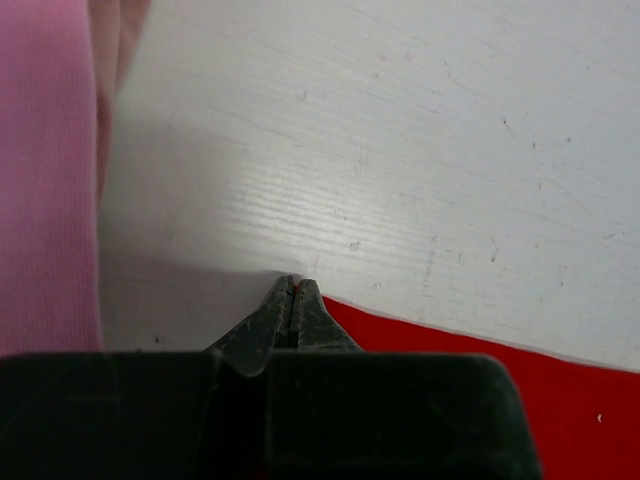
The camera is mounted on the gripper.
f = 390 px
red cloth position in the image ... [553, 403]
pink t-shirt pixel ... [45, 180]
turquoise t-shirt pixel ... Not in frame.
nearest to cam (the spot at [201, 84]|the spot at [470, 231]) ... The spot at [201, 84].
